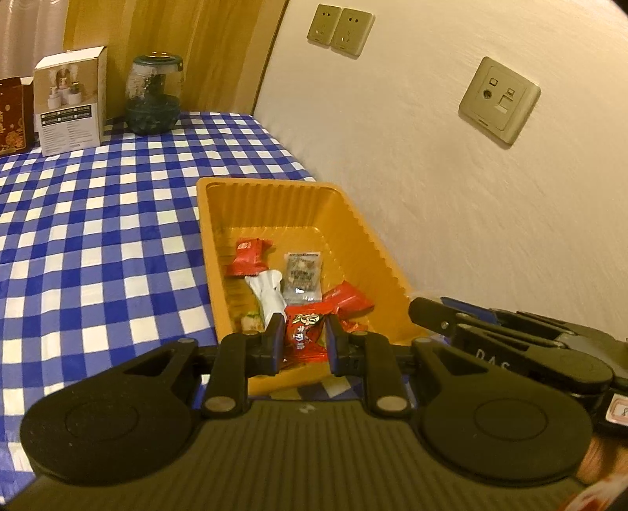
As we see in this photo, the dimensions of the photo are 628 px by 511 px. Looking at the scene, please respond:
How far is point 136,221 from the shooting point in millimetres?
349

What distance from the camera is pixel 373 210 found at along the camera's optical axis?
1.511 ft

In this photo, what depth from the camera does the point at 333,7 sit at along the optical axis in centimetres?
42.5

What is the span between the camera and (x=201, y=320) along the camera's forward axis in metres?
0.284

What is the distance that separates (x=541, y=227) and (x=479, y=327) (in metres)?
0.221

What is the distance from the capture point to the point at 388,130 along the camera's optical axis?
0.408 metres

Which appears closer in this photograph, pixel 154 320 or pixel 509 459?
pixel 509 459

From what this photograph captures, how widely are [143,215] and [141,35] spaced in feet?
1.409

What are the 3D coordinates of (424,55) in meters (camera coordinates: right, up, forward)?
(0.168, 0.271, 0.323)

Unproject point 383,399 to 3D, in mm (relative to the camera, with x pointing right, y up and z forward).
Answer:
(18, -36, 61)

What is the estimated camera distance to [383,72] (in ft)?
1.272

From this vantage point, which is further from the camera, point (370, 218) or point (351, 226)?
point (370, 218)

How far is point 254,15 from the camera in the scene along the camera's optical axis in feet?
1.715

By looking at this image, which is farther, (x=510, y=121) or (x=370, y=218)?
(x=370, y=218)

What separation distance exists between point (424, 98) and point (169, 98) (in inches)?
18.35

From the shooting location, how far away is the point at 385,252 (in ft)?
1.149

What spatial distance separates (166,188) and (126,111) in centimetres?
23.6

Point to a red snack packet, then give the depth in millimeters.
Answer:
(304, 334), 138 millimeters
